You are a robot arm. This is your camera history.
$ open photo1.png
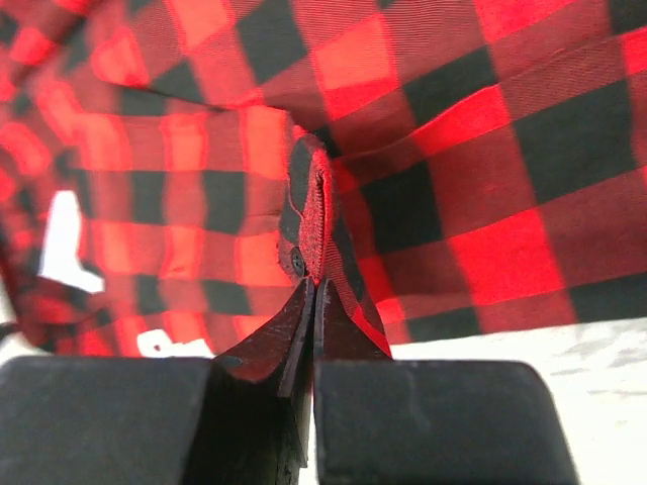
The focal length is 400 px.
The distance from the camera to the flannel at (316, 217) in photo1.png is 14.5 centimetres.
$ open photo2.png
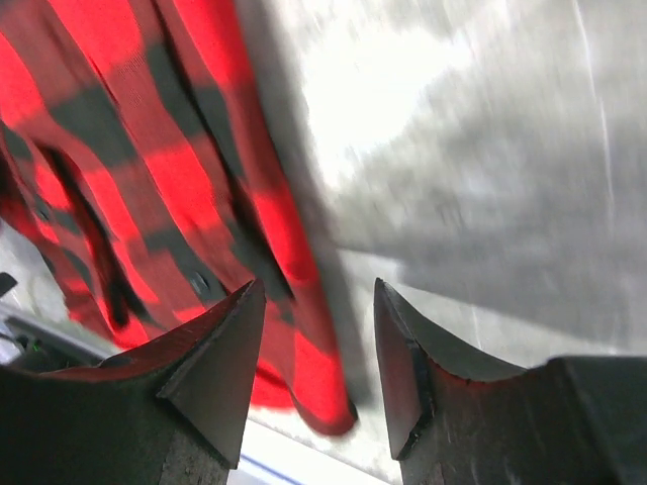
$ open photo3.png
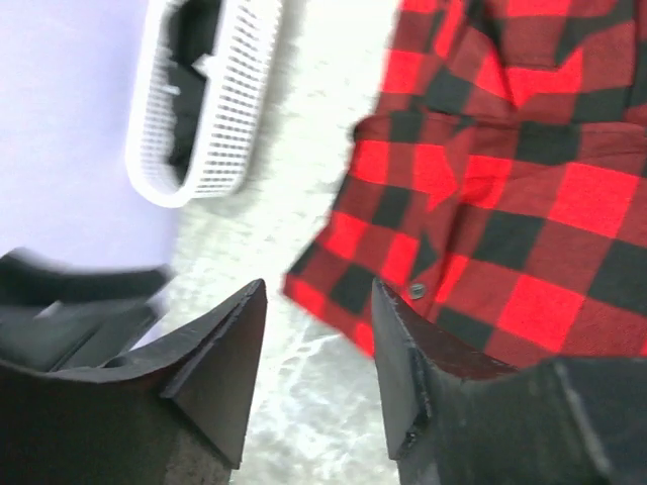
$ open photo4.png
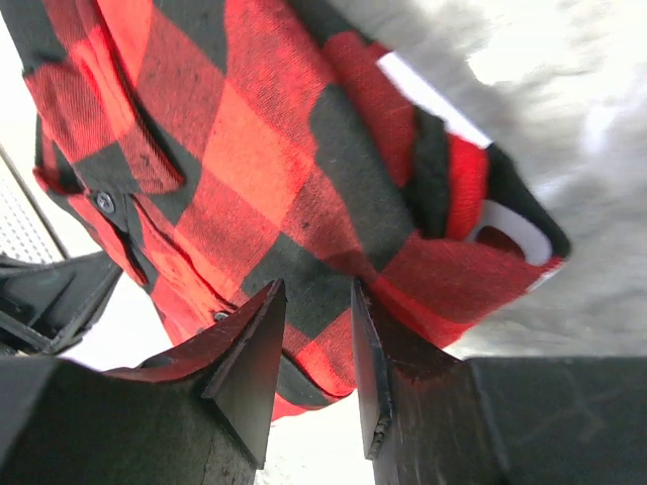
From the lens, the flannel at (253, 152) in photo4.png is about 12.6 centimetres away.
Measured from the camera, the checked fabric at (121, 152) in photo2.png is 17.8 centimetres away.
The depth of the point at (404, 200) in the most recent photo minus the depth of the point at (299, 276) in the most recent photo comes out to -3.3 centimetres.
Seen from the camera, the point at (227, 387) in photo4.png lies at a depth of 7.4 centimetres.
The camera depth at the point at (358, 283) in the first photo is 17.2 centimetres.
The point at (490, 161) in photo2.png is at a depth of 11.4 centimetres.
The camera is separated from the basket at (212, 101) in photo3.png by 46.6 centimetres.
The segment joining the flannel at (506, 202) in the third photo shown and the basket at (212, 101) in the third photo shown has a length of 34.9 centimetres.
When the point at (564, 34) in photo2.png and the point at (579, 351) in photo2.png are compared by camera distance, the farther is the point at (579, 351) in photo2.png.
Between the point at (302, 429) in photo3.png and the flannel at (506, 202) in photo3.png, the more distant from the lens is the point at (302, 429) in photo3.png.
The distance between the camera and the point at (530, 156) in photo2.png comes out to 10.8 centimetres.
